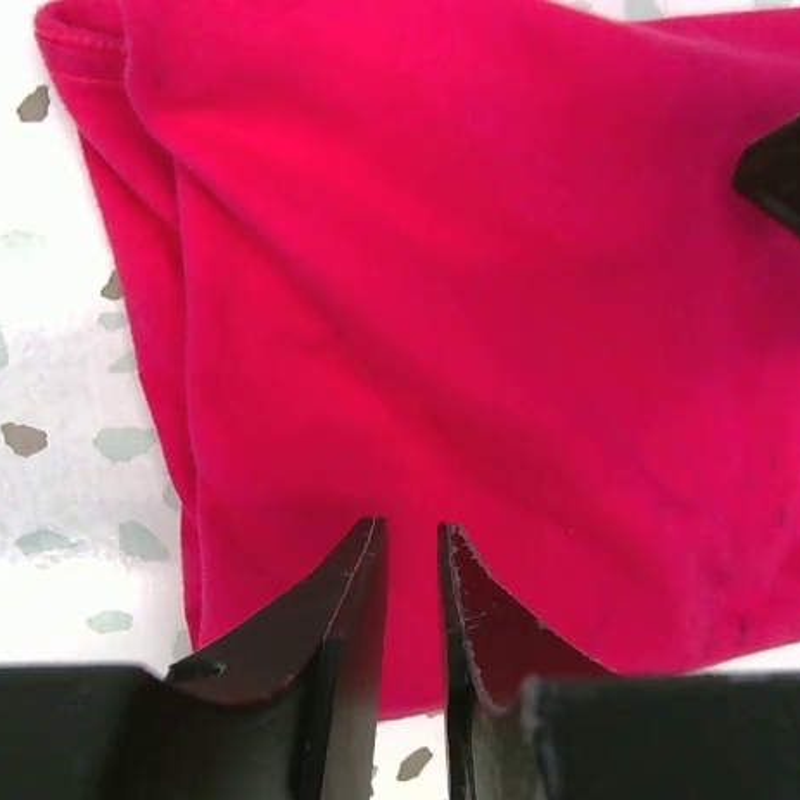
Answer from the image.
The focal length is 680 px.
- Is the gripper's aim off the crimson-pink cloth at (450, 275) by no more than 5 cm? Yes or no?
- Yes.
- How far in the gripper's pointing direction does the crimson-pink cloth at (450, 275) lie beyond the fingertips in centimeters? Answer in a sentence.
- Only counting the approach direction, the crimson-pink cloth at (450, 275) is forward of the fingertip plane by 6.6 cm.
